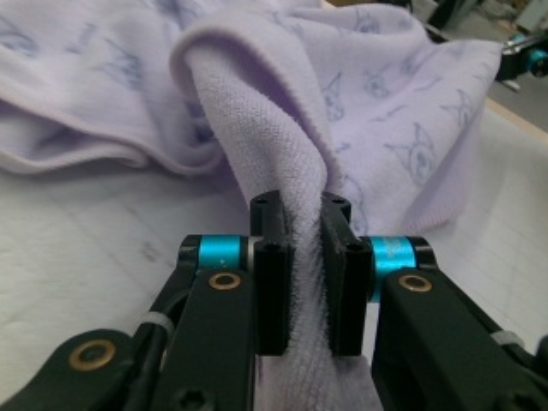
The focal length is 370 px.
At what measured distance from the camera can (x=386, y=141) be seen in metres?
0.15

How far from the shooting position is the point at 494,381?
49 millimetres

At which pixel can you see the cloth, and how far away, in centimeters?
[274,129], 11.0 centimeters

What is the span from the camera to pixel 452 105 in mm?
167

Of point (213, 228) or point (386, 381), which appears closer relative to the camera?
point (386, 381)

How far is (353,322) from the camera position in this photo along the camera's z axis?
0.08 meters

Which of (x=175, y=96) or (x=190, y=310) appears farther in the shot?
(x=175, y=96)

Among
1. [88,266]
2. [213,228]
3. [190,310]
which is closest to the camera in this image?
[190,310]

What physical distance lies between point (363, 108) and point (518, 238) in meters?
0.14

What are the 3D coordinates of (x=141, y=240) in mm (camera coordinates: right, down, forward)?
(-53, 14, 145)

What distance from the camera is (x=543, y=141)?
1.256 ft

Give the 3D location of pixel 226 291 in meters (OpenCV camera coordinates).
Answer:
(-0.009, 0.016, 0.067)

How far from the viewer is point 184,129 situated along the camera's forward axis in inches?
6.82

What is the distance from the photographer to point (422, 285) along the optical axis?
72 millimetres

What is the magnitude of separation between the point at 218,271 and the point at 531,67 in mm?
309

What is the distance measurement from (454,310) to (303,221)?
4.2 centimetres

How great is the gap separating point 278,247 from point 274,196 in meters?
0.03

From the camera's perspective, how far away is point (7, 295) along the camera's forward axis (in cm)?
11.5
